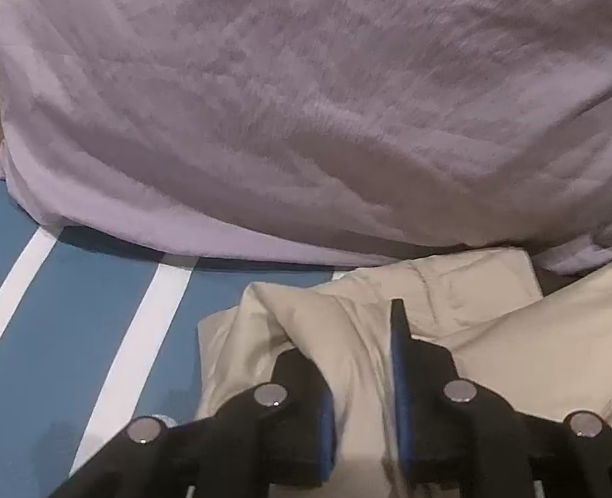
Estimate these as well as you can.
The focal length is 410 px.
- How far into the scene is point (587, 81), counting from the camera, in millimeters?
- Close to 196 mm.
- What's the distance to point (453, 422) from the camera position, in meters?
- Depth: 0.071 m.
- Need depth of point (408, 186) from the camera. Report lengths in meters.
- Approximately 0.251 m.
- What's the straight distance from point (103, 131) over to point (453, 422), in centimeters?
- Looks like 27.6 cm.
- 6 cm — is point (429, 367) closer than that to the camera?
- no
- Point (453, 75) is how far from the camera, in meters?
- Maybe 0.207 m.
